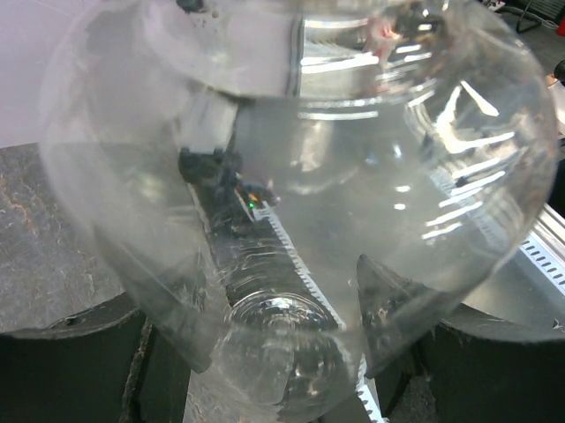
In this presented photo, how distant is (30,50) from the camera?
616 millimetres

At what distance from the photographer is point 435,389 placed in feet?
0.234

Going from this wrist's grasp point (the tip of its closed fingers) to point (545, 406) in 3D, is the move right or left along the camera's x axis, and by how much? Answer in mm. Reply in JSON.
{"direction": "right", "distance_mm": 36}

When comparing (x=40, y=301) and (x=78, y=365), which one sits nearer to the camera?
(x=78, y=365)

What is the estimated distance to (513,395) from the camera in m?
0.052

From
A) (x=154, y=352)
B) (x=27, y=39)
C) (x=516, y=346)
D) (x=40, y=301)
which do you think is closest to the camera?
(x=516, y=346)

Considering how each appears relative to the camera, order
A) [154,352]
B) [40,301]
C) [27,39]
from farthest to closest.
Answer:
[27,39] > [40,301] > [154,352]

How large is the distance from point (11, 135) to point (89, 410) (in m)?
0.857

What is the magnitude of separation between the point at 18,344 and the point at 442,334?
2.84 inches

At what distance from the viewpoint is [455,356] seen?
0.207ft

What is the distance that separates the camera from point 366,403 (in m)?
0.407

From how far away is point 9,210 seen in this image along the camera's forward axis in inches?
22.80

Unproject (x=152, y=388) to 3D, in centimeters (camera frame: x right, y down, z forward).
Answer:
(-3.3, 4.3, 8.4)

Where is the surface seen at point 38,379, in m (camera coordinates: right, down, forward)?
(-0.037, 0.025, 0.051)

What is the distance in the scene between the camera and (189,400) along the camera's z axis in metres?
0.404

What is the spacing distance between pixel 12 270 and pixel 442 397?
2.035 ft

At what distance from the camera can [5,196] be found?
0.598 m

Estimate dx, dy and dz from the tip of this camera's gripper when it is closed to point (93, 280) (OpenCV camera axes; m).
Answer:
(-0.281, 0.080, 0.351)

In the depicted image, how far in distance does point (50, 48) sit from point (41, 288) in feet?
1.439

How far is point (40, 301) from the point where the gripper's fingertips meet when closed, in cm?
48.5

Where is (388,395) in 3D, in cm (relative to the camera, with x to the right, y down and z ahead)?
(3.1, 5.6, 10.5)

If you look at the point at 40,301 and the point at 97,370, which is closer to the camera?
the point at 97,370

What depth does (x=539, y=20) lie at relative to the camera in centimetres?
289.2

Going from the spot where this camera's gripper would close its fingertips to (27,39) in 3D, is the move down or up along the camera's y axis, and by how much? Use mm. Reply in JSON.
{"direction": "up", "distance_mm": 325}

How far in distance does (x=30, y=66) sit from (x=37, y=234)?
327 millimetres

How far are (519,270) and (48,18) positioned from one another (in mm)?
887

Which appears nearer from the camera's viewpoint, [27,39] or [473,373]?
[473,373]
